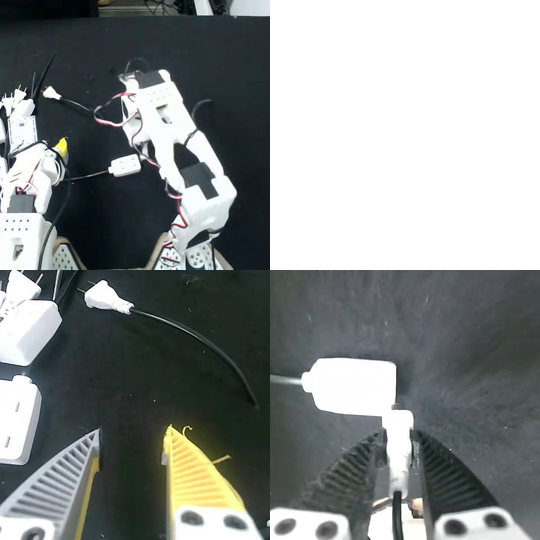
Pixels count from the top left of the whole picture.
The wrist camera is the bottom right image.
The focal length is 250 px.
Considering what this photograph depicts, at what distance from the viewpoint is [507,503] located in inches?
9.61

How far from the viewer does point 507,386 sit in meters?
0.158

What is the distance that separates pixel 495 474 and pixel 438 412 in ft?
0.278

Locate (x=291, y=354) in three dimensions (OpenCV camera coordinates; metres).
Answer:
(-0.068, -0.030, 0.155)

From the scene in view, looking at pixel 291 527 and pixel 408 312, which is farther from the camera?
pixel 408 312

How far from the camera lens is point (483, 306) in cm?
12.8

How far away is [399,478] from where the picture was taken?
0.391ft

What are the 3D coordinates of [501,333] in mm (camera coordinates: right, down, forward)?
(52, -39, 137)

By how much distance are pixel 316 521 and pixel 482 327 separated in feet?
0.385

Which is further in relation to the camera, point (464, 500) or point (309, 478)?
point (309, 478)

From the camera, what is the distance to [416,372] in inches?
6.18

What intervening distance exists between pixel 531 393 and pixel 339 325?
12.3cm

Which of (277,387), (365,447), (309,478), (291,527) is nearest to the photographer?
(291,527)

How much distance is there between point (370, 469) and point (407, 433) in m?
0.034

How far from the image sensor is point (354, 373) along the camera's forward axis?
148 mm

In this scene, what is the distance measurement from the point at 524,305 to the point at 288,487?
0.831 ft

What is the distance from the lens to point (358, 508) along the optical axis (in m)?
0.083

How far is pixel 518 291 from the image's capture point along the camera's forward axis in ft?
0.401

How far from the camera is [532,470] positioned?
209 mm

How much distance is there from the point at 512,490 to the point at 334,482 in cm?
19.0

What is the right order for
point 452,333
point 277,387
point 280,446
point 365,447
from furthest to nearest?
1. point 280,446
2. point 277,387
3. point 452,333
4. point 365,447

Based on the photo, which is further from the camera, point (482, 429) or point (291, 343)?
point (482, 429)

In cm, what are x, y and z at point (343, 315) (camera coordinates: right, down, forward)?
(-3.3, -4.8, 13.7)
